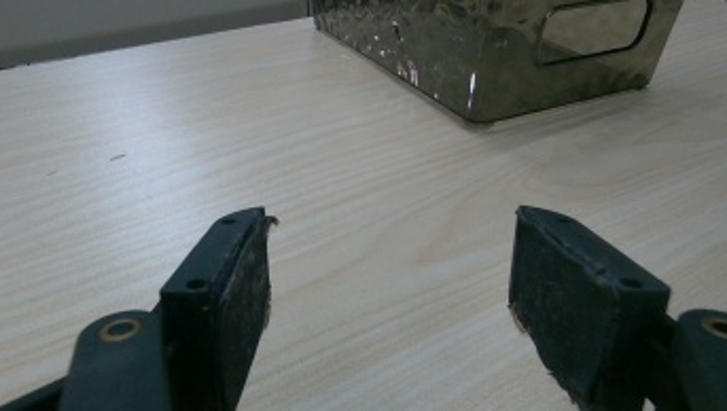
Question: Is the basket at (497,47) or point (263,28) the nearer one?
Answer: basket at (497,47)

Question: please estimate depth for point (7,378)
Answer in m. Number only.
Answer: 0.142

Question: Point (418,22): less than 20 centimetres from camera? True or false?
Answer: false

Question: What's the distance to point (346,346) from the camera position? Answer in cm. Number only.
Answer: 15.4

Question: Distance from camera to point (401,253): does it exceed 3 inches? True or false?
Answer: true

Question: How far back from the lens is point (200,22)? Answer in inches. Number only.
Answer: 55.0

